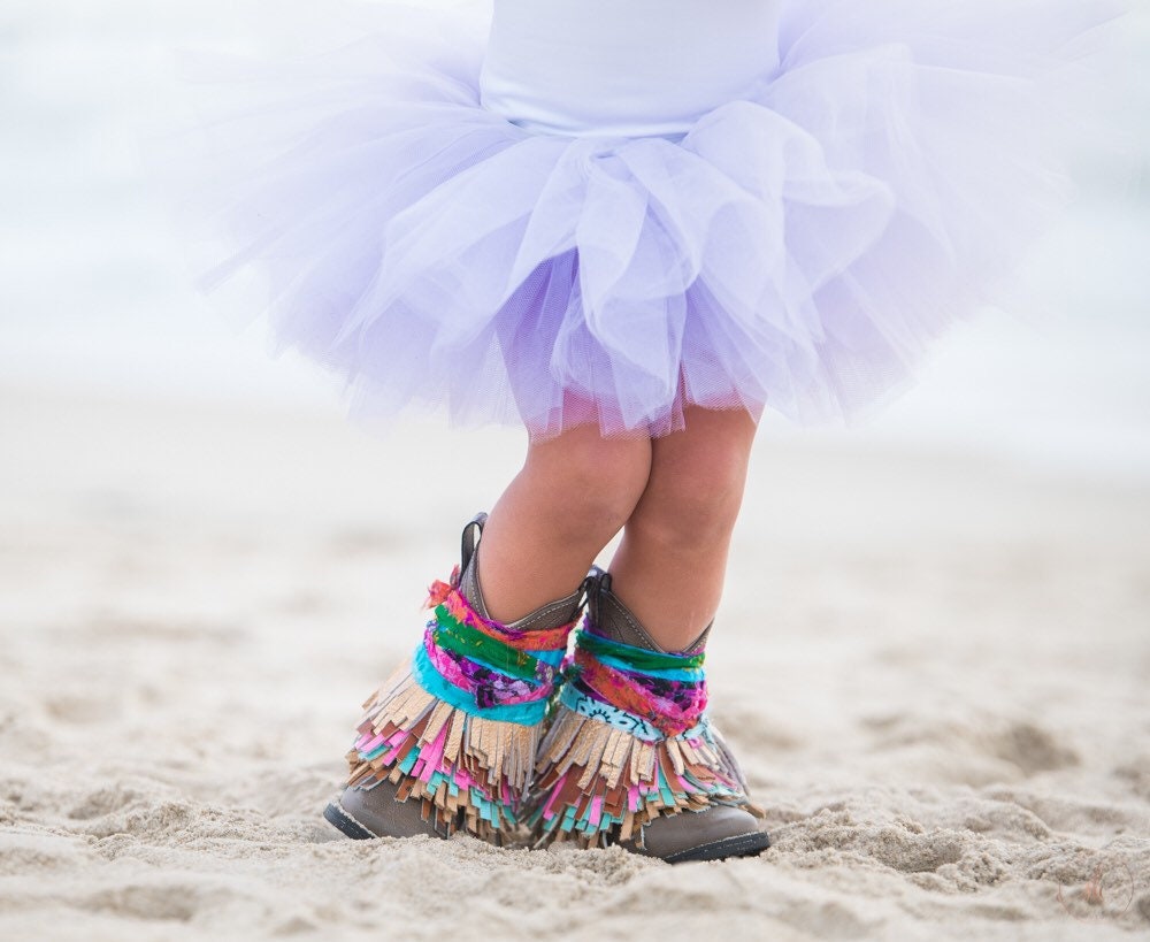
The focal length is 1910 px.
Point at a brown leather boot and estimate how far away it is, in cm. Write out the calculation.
Position in the image: (458, 719)
Edge pixels: (393, 836), (580, 588)
Size in pixels = sqrt((580 - 393)^2 + (836 - 588)^2) = 311 px
Real size ≈ 18.1 cm
Distance from the camera = focal length * real size / size in pixels = 1910 * 18.1 / 311 = 111.2 cm
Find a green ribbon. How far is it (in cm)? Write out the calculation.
Position in the image: (637, 655)
Edge pixels: (577, 642), (700, 666)
Size in pixels = sqrt((700 - 577)^2 + (666 - 642)^2) = 125 px
Real size ≈ 7.4 cm
Distance from the camera = focal length * real size / size in pixels = 1910 * 7.4 / 125 = 113.1 cm
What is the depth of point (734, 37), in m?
1.108
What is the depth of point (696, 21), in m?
1.110
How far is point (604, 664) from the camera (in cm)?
113.5
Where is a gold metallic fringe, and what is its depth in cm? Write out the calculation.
Position in the image: (620, 773)
Edge pixels: (537, 782), (742, 775)
Size in pixels = sqrt((742 - 537)^2 + (782 - 775)^2) = 205 px
Real size ≈ 12.0 cm
Distance from the camera = focal length * real size / size in pixels = 1910 * 12.0 / 205 = 111.8 cm
